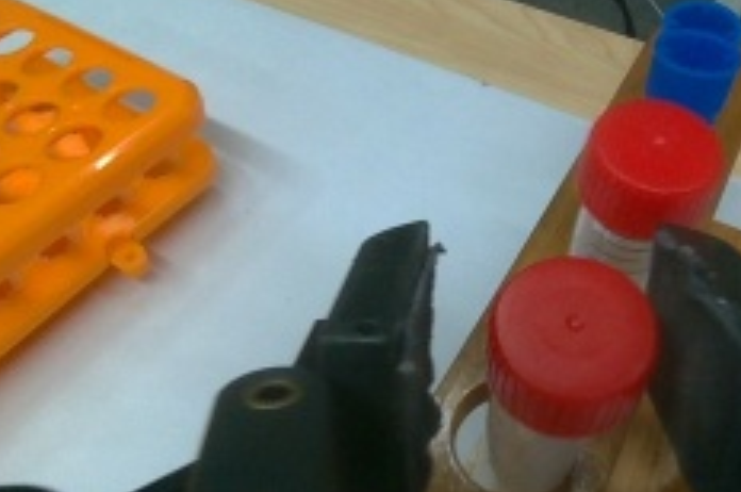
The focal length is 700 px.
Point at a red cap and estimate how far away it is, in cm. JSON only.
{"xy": [573, 333], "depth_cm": 7.0}
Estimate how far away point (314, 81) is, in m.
0.32
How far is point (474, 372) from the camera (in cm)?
13.1
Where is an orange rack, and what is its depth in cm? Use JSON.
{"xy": [4, 154], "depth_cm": 21.9}
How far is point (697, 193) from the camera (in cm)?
8.6
